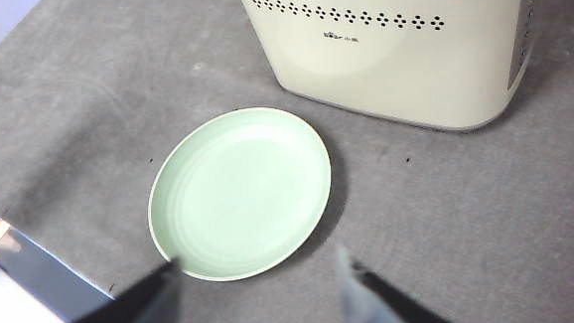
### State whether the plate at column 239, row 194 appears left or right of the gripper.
left

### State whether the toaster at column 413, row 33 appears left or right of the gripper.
right

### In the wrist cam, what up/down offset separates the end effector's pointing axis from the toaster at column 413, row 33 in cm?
up 5.4 centimeters

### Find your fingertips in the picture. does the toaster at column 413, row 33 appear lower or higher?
higher

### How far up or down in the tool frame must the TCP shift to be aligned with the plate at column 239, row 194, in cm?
down 11.2 centimeters

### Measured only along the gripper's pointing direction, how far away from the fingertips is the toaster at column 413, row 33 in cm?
approx. 23.3 centimeters

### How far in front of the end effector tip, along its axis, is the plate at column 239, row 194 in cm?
approx. 32.1 centimeters

